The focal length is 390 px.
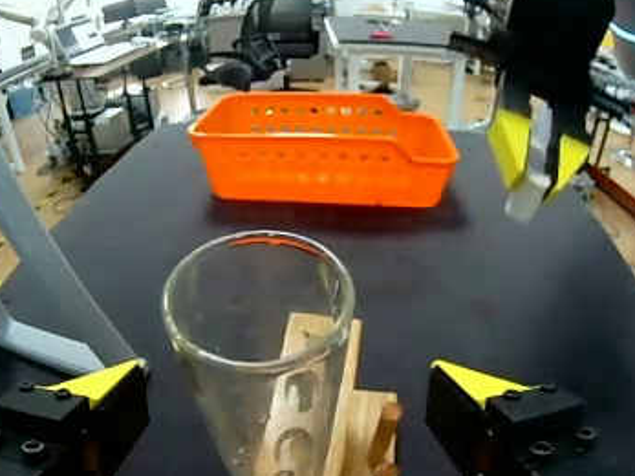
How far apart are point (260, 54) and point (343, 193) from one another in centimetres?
206.4

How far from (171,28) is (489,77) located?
366.0cm

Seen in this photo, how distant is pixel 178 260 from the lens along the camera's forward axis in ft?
1.184

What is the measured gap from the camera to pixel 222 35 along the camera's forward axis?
3369 mm

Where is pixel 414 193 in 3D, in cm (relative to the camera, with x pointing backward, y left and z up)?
(-41.7, -10.7, 4.8)

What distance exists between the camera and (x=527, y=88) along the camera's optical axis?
204mm

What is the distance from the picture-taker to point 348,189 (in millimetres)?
422

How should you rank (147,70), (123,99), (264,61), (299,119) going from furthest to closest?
(147,70), (123,99), (264,61), (299,119)

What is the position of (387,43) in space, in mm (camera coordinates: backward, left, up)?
(-1509, -313, 833)

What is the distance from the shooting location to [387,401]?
0.229 meters

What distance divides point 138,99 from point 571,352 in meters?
2.774

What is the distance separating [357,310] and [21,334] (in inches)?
11.43

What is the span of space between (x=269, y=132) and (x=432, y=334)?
1.170 ft

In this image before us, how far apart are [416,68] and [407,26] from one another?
7.635 feet

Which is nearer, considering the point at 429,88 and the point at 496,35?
the point at 496,35

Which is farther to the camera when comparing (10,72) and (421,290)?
(10,72)

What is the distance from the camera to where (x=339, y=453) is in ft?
0.651

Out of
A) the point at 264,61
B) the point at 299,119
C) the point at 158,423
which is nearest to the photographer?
the point at 158,423

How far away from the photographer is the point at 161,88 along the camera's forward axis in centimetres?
360.3

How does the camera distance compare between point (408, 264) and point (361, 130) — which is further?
point (361, 130)

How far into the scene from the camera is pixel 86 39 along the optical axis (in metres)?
1.691

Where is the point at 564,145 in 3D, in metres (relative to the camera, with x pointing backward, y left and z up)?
(-0.181, -0.139, 0.049)

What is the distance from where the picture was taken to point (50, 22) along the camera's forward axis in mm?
2256
